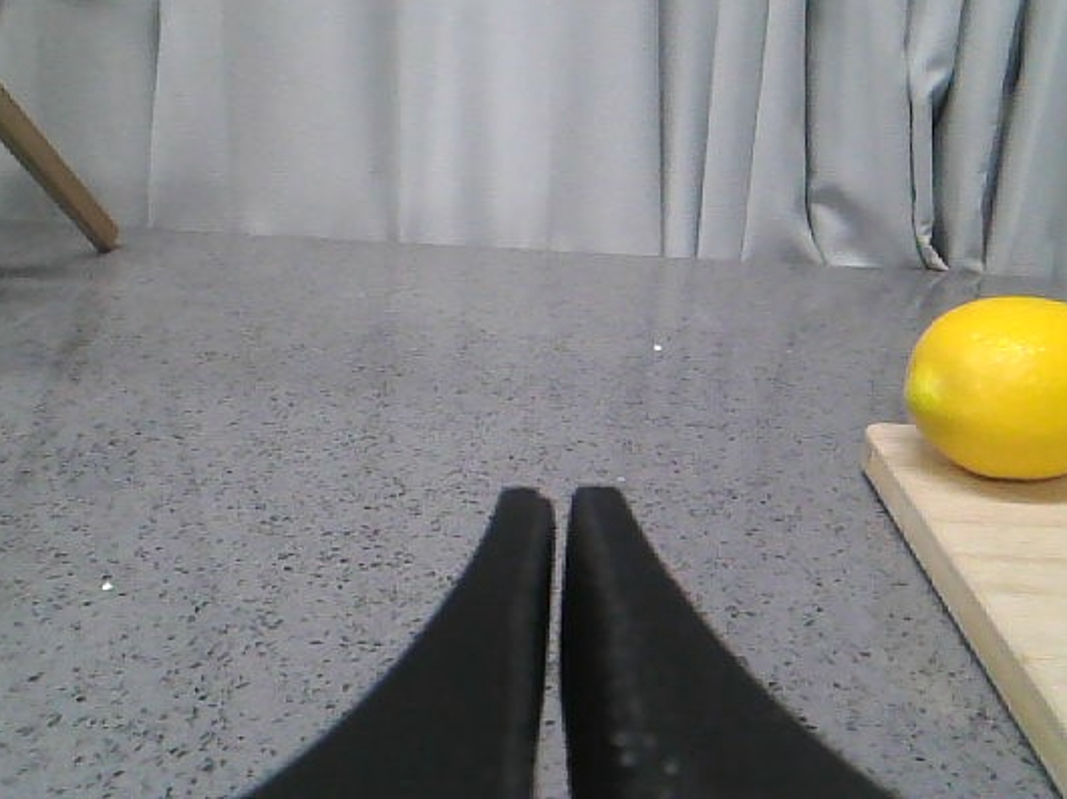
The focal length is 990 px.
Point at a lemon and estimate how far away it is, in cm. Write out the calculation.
Position in the image: (1023, 387)
Endpoints: (1025, 296), (1025, 480)
Size in the image = 480 - 296 = 184 px
True size: about 6.6 cm
Depth = focal length * true size / size in the image = 990 * 6.6 / 184 = 35.5 cm
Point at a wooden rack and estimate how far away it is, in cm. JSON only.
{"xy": [11, 119], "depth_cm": 54.9}
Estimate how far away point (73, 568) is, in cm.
31.5
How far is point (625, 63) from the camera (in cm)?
69.9
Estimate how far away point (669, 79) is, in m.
0.719
